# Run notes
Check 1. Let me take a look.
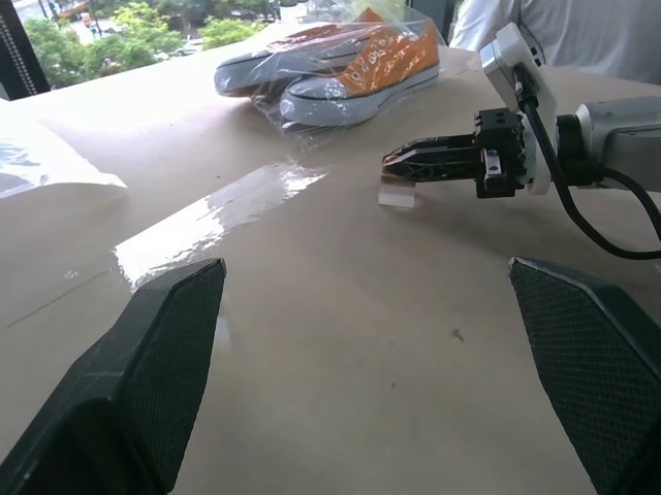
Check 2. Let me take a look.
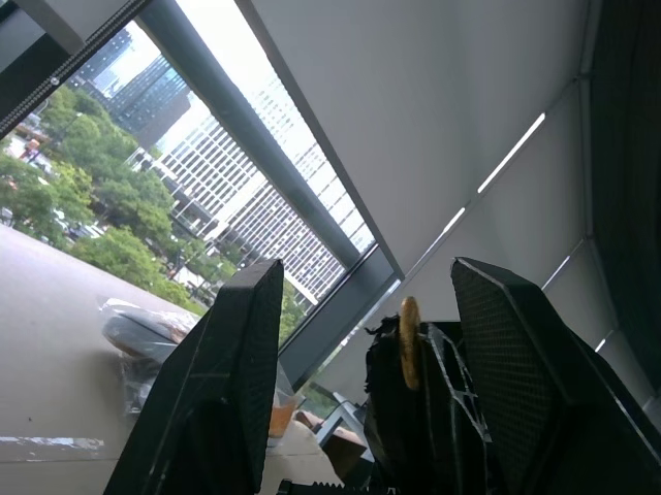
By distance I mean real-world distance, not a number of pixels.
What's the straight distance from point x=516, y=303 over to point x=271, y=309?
4.8 cm.
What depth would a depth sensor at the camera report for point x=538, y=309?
7.2 cm.
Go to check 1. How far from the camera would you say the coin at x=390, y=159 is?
31.8 cm.
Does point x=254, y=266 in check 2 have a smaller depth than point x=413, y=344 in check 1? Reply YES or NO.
YES.
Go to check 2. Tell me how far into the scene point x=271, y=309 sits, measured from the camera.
8.7 cm.
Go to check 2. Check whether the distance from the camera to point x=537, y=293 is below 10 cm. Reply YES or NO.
YES.
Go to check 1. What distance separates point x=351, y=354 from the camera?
20.2 cm.
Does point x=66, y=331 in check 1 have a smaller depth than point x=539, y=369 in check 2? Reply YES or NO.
NO.
